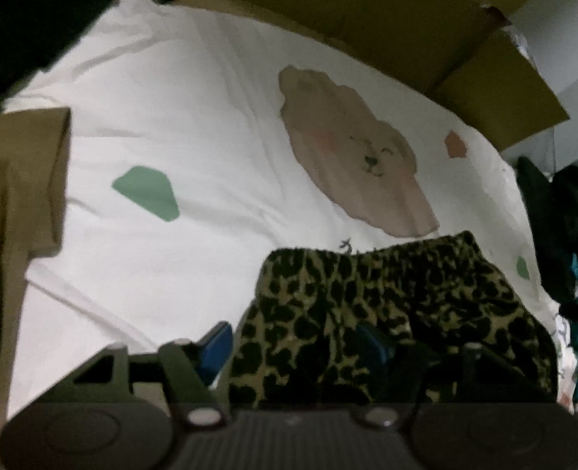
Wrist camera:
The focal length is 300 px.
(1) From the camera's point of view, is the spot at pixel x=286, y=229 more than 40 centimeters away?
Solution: No.
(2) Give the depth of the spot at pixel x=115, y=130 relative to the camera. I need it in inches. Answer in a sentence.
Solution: The camera is separated from the spot at pixel x=115, y=130 by 7.9 inches.
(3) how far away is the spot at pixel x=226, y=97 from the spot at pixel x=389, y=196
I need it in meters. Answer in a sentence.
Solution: The estimated distance from the spot at pixel x=226, y=97 to the spot at pixel x=389, y=196 is 0.185 meters.
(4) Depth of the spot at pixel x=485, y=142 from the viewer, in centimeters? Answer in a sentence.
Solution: The estimated depth of the spot at pixel x=485, y=142 from the camera is 46.1 centimeters.
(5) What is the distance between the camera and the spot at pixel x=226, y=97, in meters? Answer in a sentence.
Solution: Seen from the camera, the spot at pixel x=226, y=97 lies at a depth of 0.253 meters.
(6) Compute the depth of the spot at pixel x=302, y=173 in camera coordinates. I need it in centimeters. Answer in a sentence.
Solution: Along the camera's viewing axis, the spot at pixel x=302, y=173 is 25.6 centimeters out.
